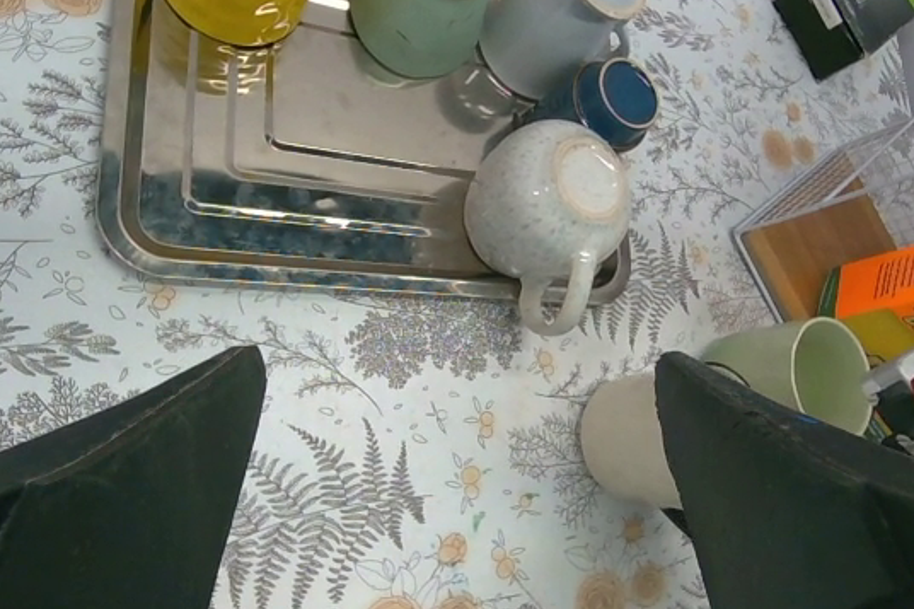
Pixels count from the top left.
[request] Does reaching the light green mug at (418, 5) mean moving the hand left or right? Format: JSON
[reply] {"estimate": "left"}
[request] Along the tool's pointing axis, how far past the tip is the pale green cup at (809, 364) in millimetres? Format: JSON
[reply] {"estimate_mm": 197}
[request] Estimate the left/right move needed to align the gripper with the cream mug at (548, 197). I need it in millimetres. Format: JSON Positive means right.
[reply] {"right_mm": 47}
[request] Is the blue mug at (611, 98) located on the left relative to the gripper in this image? Format: JSON
[reply] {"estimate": false}
[request] What left-right shift would put the TCP in line with the pale green cup at (809, 364) in millimetres? Format: JSON Count right as positive.
[reply] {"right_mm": 263}
